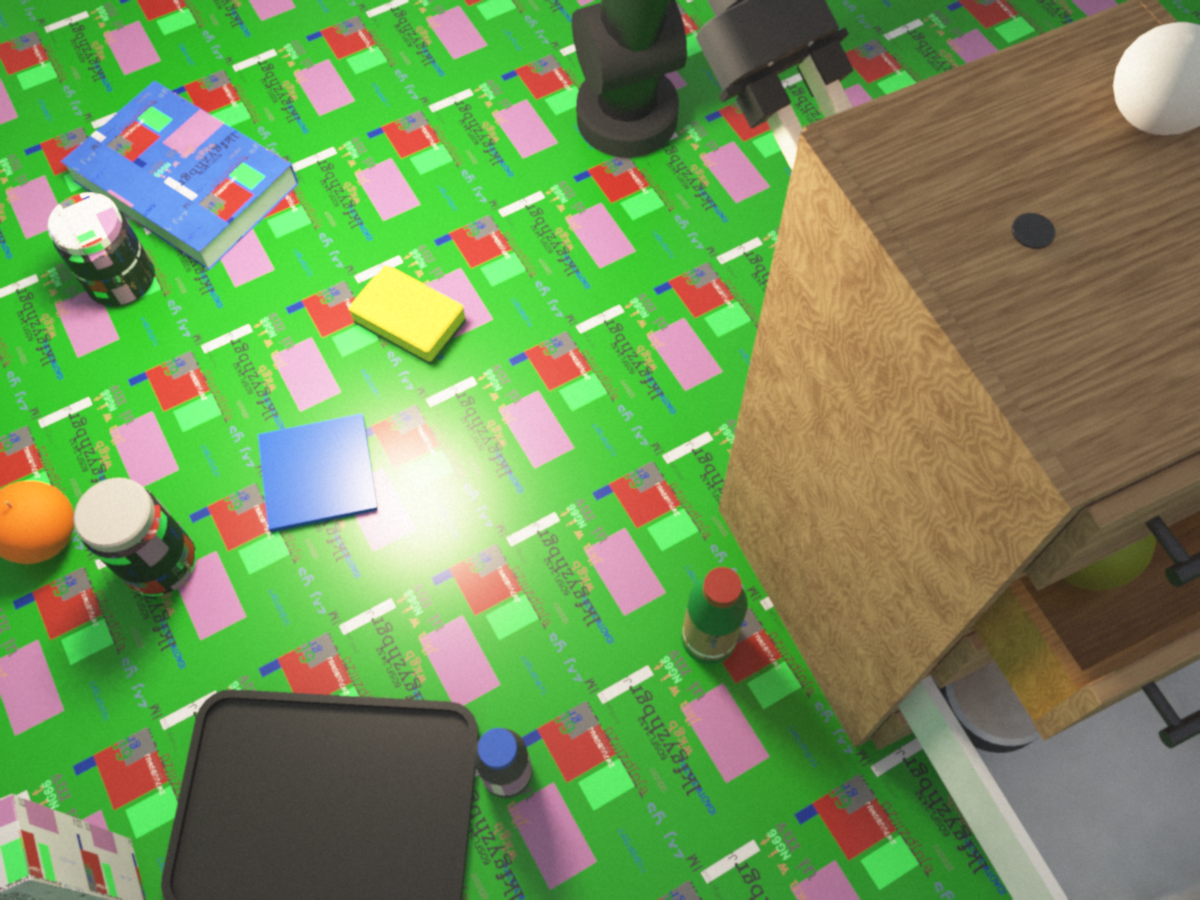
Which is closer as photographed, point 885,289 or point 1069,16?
point 885,289

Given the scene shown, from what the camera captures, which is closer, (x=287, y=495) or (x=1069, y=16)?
(x=287, y=495)

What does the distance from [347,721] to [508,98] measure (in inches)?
28.65

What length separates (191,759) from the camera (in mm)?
988

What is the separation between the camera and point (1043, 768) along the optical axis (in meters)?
0.878

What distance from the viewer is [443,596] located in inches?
41.82

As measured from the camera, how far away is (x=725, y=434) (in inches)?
44.69

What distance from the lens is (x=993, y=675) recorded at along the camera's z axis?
34.44 inches

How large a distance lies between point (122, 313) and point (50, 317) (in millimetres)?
74

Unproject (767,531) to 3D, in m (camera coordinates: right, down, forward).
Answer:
(0.143, 0.069, 0.982)

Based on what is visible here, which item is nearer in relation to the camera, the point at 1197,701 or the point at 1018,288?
the point at 1018,288

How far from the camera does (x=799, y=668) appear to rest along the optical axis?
3.381ft

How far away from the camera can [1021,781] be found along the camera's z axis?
34.41 inches

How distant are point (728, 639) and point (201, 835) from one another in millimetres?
472

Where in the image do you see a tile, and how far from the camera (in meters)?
(317, 473), 1.109 meters

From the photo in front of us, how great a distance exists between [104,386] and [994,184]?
900 millimetres

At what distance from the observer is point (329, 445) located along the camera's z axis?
3.682 feet

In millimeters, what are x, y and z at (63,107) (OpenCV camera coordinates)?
(-618, -394, 1327)
